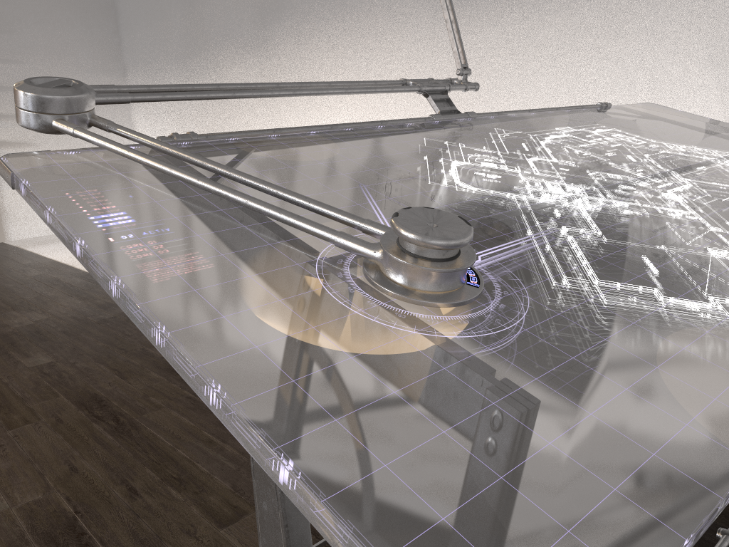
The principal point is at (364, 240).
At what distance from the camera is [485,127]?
149 cm

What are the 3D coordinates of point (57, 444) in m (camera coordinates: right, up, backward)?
(-0.97, -0.64, -1.99)

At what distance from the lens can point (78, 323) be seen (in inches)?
132

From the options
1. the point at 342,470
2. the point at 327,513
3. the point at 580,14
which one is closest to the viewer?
the point at 327,513

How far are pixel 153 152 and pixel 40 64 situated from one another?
6.72m

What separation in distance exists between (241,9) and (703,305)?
16.9 ft

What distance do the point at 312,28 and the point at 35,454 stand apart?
140 inches

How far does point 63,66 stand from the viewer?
270 inches

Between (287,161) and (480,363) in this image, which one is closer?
(480,363)

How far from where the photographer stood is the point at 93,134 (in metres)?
0.95

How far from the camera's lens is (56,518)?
1.59m

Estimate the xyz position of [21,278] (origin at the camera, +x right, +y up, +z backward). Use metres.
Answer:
(-2.51, -0.28, -4.61)

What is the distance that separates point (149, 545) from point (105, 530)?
148mm

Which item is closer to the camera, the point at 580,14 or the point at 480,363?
the point at 480,363

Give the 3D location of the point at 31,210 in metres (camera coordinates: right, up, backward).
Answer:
(-3.57, 0.32, -6.75)

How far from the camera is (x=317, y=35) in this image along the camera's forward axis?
15.2ft

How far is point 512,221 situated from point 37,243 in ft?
21.2

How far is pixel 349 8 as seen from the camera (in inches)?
170

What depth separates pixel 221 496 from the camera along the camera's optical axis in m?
1.63

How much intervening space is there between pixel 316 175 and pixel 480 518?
2.20ft

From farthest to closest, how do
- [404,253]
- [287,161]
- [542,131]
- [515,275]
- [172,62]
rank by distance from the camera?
[172,62] → [542,131] → [287,161] → [515,275] → [404,253]

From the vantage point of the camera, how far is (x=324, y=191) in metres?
0.94

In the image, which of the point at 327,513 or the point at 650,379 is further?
the point at 650,379
